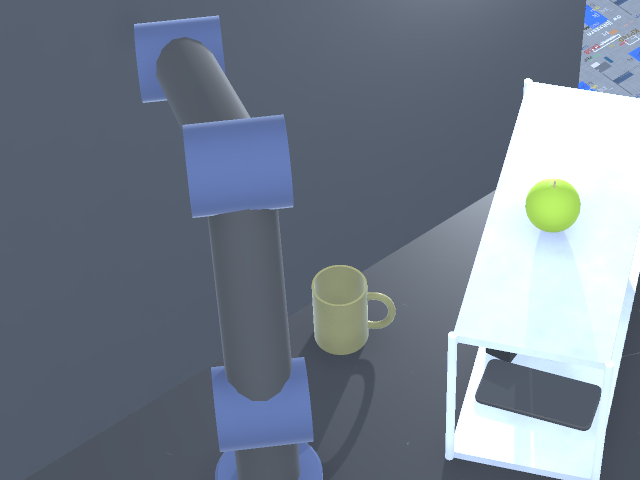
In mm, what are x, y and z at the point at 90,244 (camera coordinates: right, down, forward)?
(-329, 6, 2591)

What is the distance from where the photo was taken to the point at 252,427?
2.08 meters

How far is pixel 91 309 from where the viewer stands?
2677 millimetres

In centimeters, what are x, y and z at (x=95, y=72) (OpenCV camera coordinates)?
(-29.8, -22.2, 239.7)

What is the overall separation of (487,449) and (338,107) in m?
0.72

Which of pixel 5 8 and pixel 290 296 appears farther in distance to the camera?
pixel 290 296

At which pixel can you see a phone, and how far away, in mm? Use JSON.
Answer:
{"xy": [538, 394], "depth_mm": 2313}

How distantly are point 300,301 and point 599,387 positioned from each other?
807 millimetres

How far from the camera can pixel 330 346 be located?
238.8 centimetres

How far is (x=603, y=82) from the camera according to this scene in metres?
3.85

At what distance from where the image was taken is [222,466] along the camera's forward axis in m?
2.23

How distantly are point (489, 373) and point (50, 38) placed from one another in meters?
0.71

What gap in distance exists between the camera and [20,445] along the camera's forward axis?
108.50 inches

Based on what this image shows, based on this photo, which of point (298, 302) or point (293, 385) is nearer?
point (293, 385)

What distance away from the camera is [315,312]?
236.4 cm

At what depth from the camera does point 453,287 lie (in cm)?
247.1

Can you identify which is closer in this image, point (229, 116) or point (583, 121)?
point (229, 116)

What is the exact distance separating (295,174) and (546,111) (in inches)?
22.15
